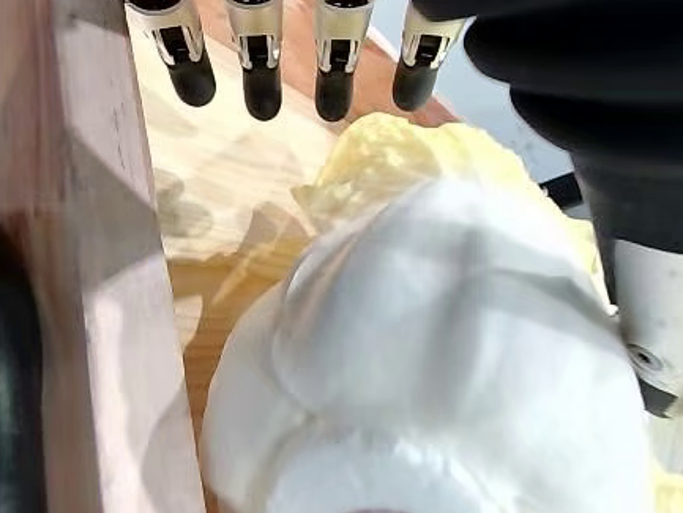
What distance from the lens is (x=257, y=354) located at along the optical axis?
0.10 metres

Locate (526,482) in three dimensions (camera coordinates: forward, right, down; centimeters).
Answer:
(8.0, 2.9, 3.6)

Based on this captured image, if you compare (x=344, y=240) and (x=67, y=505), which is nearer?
(x=67, y=505)

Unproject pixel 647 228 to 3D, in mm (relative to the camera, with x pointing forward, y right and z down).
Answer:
(73, 45, -4)

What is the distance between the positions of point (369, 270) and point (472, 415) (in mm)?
31

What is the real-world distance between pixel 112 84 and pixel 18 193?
0.097 feet

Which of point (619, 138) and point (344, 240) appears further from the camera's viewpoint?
point (344, 240)

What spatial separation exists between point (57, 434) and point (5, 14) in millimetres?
94

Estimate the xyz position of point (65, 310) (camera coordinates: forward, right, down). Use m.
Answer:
(0.080, -0.047, 0.009)

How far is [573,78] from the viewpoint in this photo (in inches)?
2.27

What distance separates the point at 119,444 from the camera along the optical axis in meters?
0.08

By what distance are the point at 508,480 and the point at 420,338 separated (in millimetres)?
25

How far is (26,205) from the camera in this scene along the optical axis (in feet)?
0.29

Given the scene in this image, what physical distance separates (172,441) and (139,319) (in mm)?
22

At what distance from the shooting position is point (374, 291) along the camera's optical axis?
0.09 metres

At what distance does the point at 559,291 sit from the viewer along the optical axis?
93 millimetres

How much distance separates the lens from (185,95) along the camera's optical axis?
14.1cm

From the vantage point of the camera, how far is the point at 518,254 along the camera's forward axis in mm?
95

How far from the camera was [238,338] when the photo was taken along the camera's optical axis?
0.11 meters

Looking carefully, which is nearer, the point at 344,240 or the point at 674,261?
the point at 674,261
